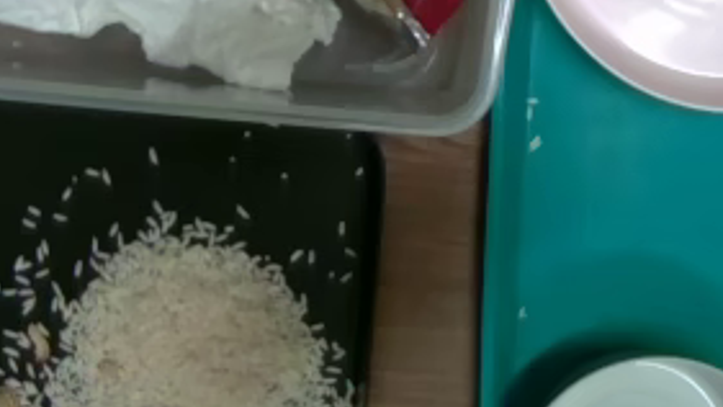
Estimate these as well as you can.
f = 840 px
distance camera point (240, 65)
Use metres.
~0.334 metres

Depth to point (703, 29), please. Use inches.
~13.6 inches

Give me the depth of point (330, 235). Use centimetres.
~38.0 centimetres

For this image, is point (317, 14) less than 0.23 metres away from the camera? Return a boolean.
false

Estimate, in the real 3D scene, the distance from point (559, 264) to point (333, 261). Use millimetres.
~101 millimetres

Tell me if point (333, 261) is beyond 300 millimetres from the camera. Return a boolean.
true

